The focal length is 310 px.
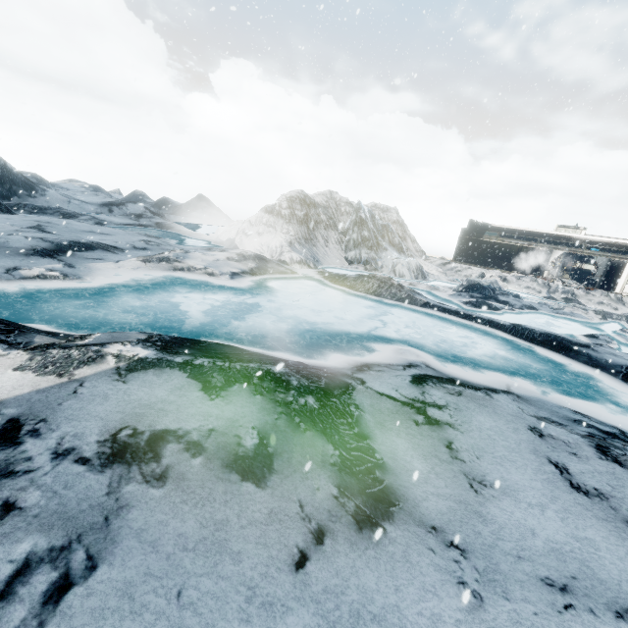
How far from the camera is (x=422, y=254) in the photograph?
33.3 m

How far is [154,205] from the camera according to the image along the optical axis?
52.8m

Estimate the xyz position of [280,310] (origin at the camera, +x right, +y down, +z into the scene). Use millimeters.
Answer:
(-1261, -128, 11695)

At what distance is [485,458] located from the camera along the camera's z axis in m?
4.68

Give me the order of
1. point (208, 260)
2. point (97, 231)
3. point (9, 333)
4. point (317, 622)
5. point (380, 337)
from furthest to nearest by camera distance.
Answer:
point (97, 231) > point (208, 260) > point (380, 337) > point (9, 333) > point (317, 622)

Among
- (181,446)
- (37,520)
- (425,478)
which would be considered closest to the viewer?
(37,520)

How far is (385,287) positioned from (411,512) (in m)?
13.1

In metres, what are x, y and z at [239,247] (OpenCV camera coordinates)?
(-5.42, -4.84, 22.95)

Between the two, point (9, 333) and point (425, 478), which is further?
point (9, 333)

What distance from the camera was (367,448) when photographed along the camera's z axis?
430 cm

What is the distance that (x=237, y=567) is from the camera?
2.54 metres

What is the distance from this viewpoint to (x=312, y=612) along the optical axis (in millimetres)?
2385

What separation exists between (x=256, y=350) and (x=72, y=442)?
14.7 feet

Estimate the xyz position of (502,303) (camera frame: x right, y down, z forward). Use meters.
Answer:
(11.32, -0.62, 18.81)

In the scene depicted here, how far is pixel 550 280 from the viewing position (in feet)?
94.0

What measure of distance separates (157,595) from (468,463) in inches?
161

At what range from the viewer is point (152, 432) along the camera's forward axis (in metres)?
3.43

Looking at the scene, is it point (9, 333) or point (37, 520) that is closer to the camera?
point (37, 520)

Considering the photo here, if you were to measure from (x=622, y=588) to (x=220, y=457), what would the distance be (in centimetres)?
422

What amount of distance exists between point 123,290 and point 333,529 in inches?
420

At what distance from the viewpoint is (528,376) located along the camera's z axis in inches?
358

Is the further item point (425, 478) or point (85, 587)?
point (425, 478)

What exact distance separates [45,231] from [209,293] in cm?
1111
